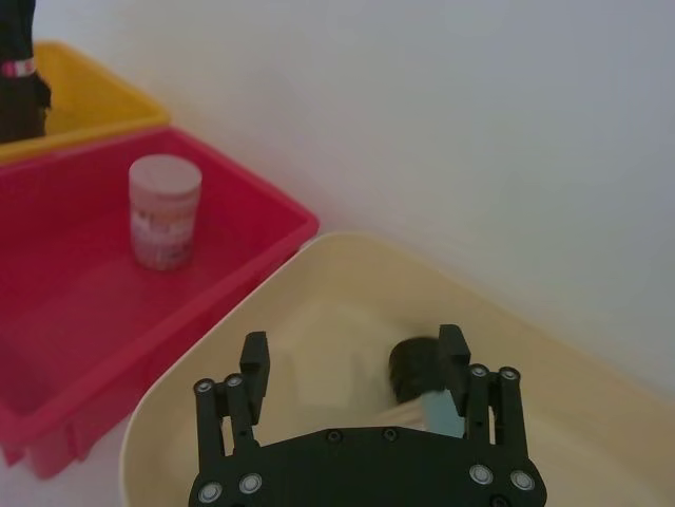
Tell me how long the white-lidded jar is, end to end. Report lengths in cm. No need to be exact.
Answer:
9
From where the camera stands, is the white-lidded jar or the yellow bin at (x=95, y=105) closer?
Answer:
white-lidded jar
Find the real distance, not the image one, between the yellow bin at (x=95, y=105) and the white-lidded jar at (x=165, y=182). Report lengths in cm. No need to be exact.
Answer:
22
Does a 8.8 cm opening suffice to grasp the white-lidded jar across its width? True or false?
Answer:
True
